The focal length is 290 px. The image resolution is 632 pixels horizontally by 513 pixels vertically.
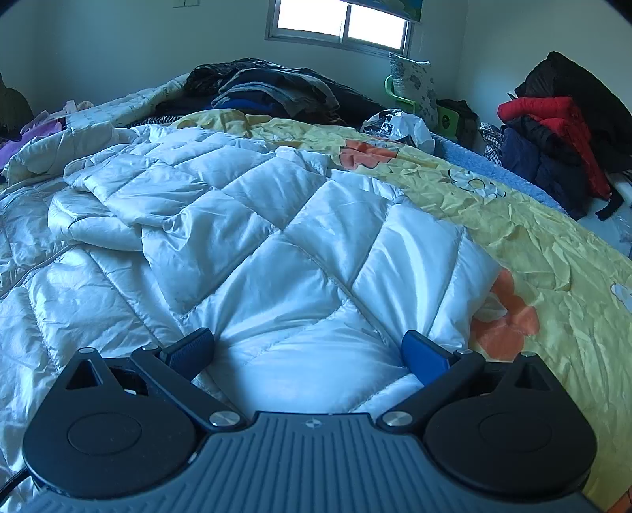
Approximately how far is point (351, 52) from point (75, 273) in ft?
7.27

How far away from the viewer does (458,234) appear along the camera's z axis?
18.3cm

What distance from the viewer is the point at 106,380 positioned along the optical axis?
0.06 metres

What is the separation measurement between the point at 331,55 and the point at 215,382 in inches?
86.12

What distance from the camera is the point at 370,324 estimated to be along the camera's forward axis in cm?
14.1

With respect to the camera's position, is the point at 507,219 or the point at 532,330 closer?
the point at 532,330

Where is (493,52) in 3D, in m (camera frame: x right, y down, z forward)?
(1.407, -1.648, 1.495)

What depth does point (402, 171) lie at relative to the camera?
1.281 ft

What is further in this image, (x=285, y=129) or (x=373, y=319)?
(x=285, y=129)

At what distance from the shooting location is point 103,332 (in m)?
0.12

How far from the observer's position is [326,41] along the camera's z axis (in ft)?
5.33

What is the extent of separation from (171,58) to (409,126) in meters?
1.70

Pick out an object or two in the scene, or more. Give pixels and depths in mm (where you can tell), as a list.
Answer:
- white quilted jacket (277, 257)
- yellow bedspread (553, 257): 252 mm

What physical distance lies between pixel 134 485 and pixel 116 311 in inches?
4.80

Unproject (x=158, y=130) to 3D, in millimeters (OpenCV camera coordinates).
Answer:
(-224, -195, 353)

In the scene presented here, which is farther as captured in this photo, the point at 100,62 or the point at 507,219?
the point at 100,62

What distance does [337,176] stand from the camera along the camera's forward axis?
26.4 centimetres

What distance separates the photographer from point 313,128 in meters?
0.52
